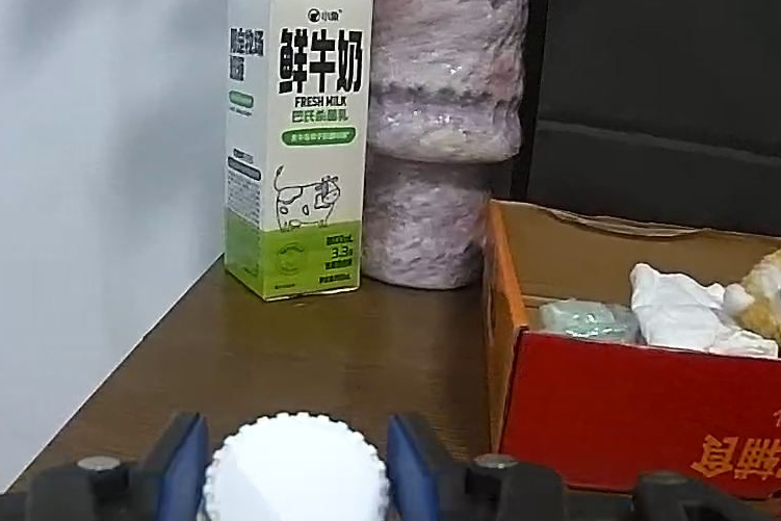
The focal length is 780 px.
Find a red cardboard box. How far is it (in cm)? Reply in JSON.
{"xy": [606, 416], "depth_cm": 28.9}
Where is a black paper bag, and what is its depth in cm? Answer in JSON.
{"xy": [705, 7], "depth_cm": 45.2}
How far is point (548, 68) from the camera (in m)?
0.485
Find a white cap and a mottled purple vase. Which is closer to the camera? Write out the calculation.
White cap: pixel (294, 500), depth ≈ 13.1 cm
Mottled purple vase: pixel (450, 3), depth ≈ 46.9 cm
Comparison: 13.1 < 46.9
Closer to the camera: white cap
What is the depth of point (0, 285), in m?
0.746
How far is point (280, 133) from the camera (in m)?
0.470
